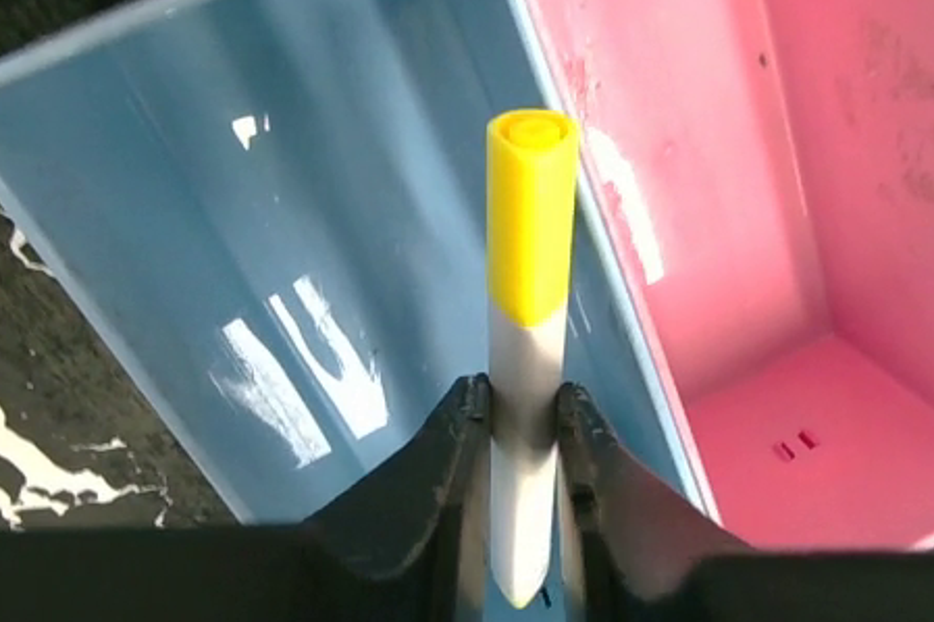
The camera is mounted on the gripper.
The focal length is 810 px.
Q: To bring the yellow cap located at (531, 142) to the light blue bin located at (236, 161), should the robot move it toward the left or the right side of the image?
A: left
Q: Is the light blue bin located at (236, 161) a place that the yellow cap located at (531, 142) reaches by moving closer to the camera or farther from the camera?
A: farther
